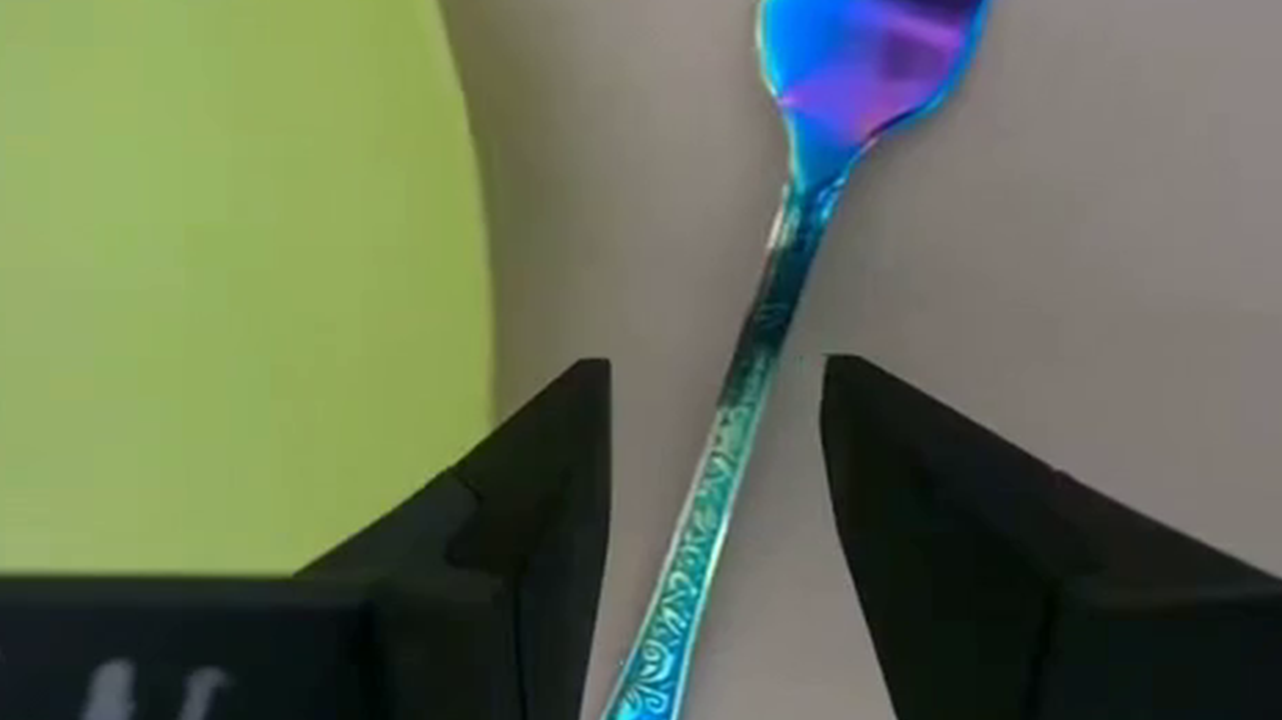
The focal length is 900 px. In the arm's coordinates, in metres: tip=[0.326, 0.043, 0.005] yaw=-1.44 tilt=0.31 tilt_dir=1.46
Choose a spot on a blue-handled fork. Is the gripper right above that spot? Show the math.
Blue-handled fork: at (803, 208)
Going straight down, the gripper lands at: (715, 388)
Error right in the image ≈ 0.009 m
Error up in the image ≈ 0.023 m
Image right, in the arm's axes = (cos(yaw), sin(yaw)) = (cos(-1.44), sin(-1.44)) = (0.130, -0.991)
Image up, in the arm's axes = (-sin(yaw), cos(yaw)) = (0.991, 0.130)
Move = error right × image right + error up × image up = 0.009 × (0.130, -0.991) + 0.023 × (0.991, 0.130) = (0.024, -0.006) m
New position = tip + move = (0.326, 0.043) + (0.024, -0.006) = (0.350, 0.037) m
Distance to move = √(0.024² + (-0.006)²) = 0.025 m
Lined up (within 0.02 m)? 0.025 ≥ 0.02, so no
